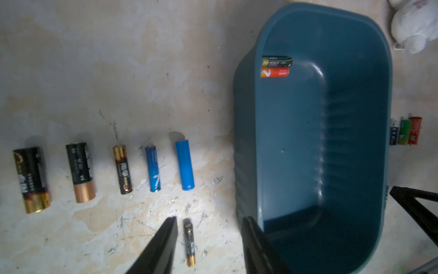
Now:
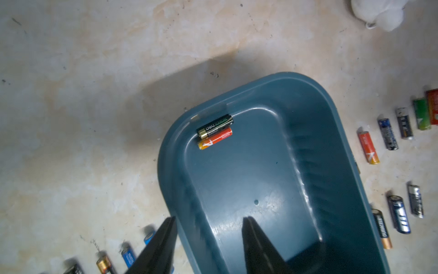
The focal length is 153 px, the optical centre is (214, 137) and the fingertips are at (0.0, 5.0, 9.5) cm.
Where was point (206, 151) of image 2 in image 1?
[263, 81]
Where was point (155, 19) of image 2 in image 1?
out of view
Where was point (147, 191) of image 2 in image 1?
[190, 95]
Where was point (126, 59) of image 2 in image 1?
out of view
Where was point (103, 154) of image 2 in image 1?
[158, 32]
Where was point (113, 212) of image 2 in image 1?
[147, 100]
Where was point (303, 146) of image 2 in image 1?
[339, 112]
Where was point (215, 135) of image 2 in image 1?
[275, 68]
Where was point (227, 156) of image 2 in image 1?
[274, 97]
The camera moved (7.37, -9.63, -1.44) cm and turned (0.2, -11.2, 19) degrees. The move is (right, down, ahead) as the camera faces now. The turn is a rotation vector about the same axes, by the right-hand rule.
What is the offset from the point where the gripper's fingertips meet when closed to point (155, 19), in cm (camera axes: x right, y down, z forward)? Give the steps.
In image 1: out of view, so can't triangulate
Depth ~ 18.1 cm
Right of the camera ~ -6.9 cm
Down from the camera ~ -13.1 cm
Offset = (right, down, depth) - fingertips = (-6.9, -13.1, 18.1) - (0.0, 5.0, 9.5) = (-6.9, -18.1, 8.6) cm
Would closing now pinch that exact spot? no
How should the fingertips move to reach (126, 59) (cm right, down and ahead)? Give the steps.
In image 1: out of view, so can't triangulate
Depth ~ 17.7 cm
Right of the camera ~ -10.2 cm
Down from the camera ~ -8.4 cm
Offset = (right, down, depth) - fingertips = (-10.2, -8.4, 17.7) - (0.0, 5.0, 9.5) = (-10.2, -13.4, 8.2) cm
Would closing now pinch that exact spot? no
